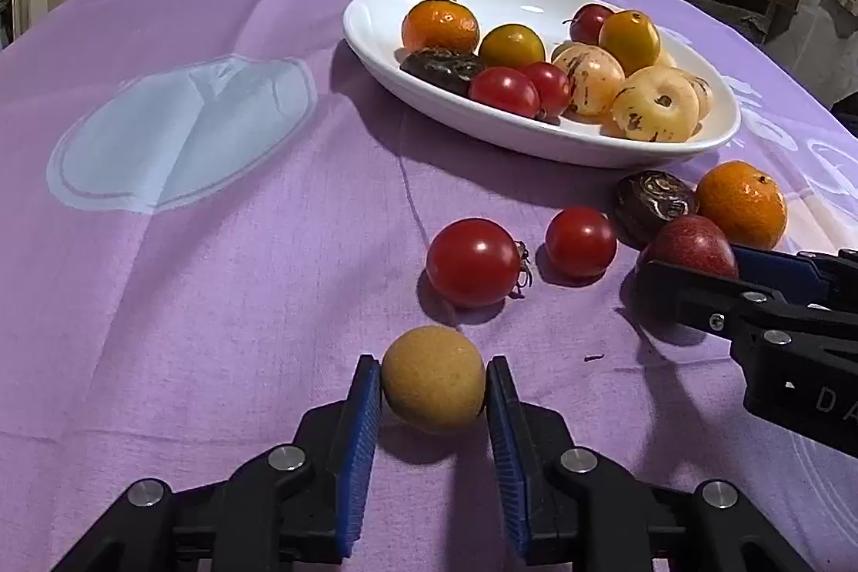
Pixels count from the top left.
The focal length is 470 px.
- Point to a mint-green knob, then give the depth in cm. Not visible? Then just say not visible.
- not visible
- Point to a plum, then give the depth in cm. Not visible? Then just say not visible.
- <690, 241>, 14.8 cm
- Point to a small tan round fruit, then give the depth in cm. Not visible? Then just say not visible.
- <432, 380>, 11.0 cm
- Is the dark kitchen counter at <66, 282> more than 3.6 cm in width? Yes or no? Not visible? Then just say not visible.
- not visible
